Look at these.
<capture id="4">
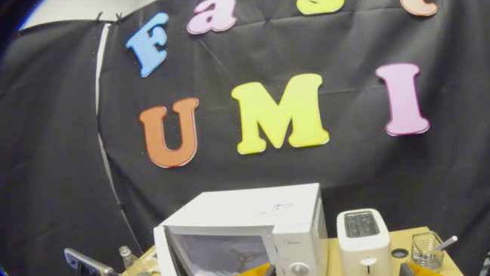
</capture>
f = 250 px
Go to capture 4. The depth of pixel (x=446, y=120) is 25.7 inches.
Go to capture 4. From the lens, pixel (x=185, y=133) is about 40.7 inches away.
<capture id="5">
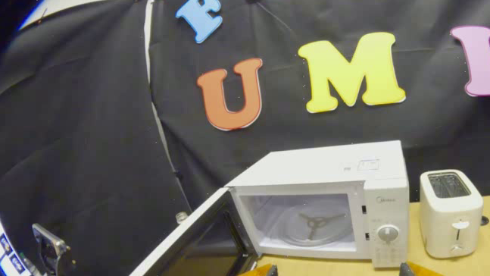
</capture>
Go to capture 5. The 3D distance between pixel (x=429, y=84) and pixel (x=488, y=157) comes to 14.5 inches.
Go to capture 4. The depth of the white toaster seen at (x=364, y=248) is 16.6 inches.
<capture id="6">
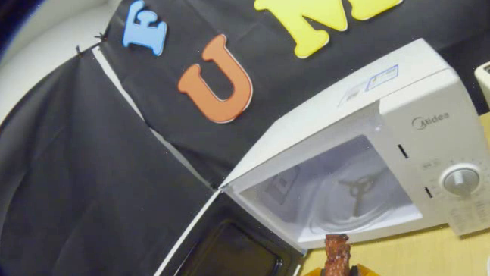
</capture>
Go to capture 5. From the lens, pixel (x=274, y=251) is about 22.2 inches away.
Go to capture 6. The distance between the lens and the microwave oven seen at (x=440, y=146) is 6.3 inches.
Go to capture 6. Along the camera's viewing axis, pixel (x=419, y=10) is 16.2 inches out.
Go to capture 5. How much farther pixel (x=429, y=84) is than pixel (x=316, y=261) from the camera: 4.8 inches.
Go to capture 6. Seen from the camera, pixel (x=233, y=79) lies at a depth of 32.7 inches.
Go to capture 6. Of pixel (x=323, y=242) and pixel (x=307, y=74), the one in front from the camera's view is pixel (x=323, y=242).
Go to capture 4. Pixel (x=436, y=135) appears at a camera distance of 26.5 inches.
